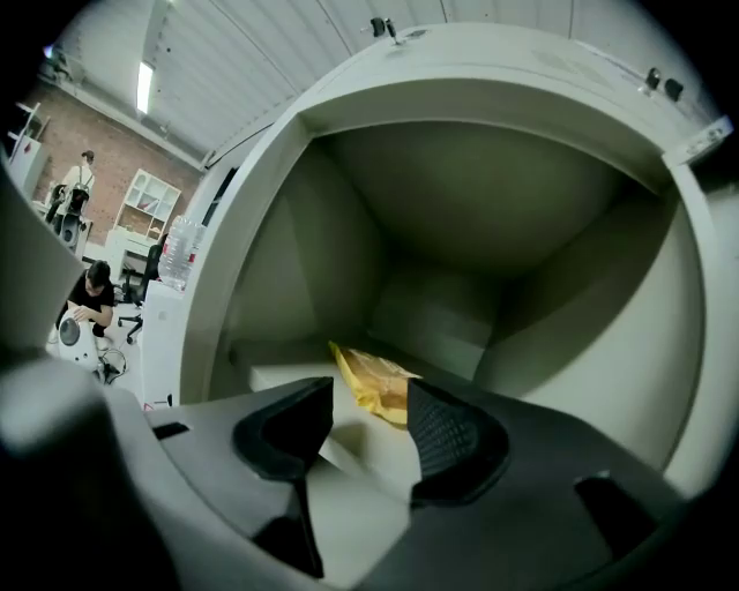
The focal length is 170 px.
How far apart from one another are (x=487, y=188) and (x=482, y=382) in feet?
1.10

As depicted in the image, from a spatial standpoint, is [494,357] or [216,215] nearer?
[216,215]

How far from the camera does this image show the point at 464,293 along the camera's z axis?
15.33 inches

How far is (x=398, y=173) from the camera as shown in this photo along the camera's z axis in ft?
0.53

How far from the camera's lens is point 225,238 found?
0.09m

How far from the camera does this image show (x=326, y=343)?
10.45 inches

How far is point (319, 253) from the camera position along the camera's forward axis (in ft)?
0.70

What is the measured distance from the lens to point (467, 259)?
0.31 meters

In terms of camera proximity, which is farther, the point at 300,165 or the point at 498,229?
the point at 498,229

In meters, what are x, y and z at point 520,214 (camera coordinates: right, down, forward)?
(0.151, -0.080, 0.135)

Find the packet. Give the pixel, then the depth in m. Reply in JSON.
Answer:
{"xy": [372, 381], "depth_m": 0.139}

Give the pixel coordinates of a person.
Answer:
(87, 303)

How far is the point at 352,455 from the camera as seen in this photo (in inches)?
3.24

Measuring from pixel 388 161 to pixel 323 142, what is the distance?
0.07 meters

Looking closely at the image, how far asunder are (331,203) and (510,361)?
0.34m

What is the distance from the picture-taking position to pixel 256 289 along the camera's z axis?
15.4cm

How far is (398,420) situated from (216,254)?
0.18 metres

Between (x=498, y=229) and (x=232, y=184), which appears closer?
(x=232, y=184)

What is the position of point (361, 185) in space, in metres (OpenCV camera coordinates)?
(-0.011, -0.145, 0.212)
